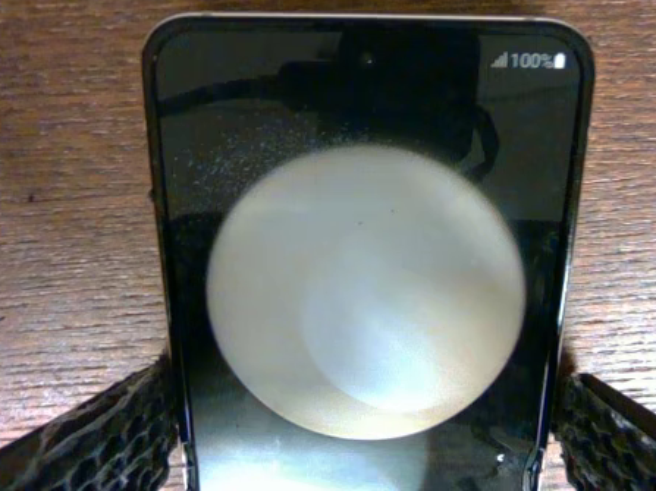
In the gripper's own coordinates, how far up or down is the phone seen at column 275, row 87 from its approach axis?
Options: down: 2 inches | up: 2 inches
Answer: up: 2 inches
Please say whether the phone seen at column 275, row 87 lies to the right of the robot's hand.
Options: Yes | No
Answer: No
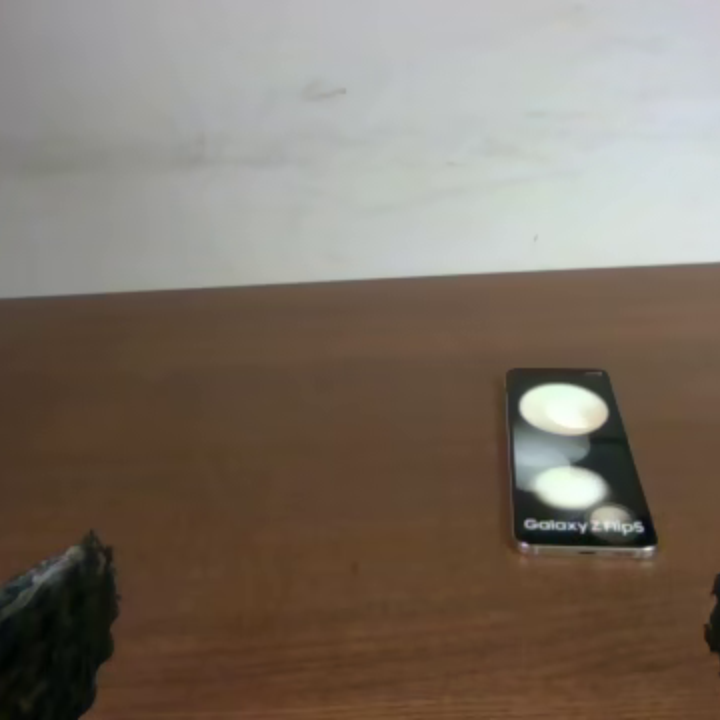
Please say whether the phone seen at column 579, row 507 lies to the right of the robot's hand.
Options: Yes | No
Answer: Yes
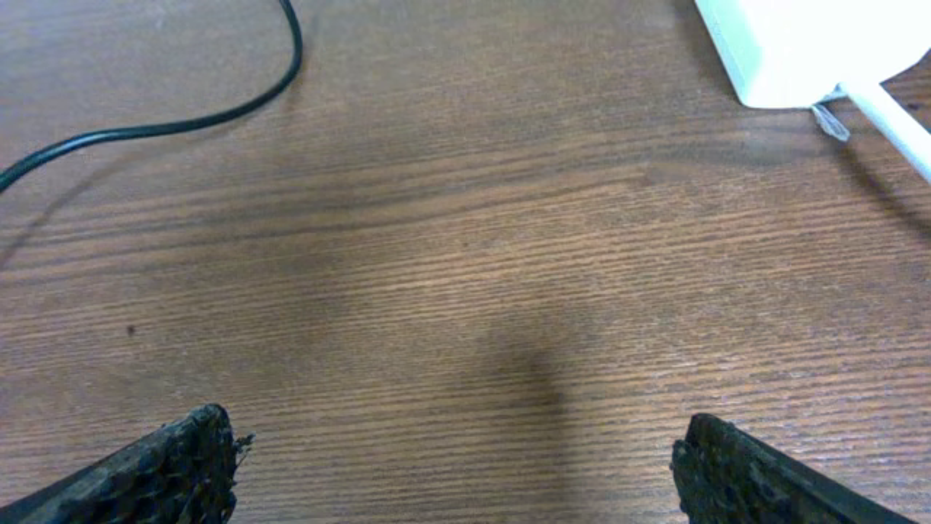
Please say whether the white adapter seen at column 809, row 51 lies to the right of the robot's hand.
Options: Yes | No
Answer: Yes
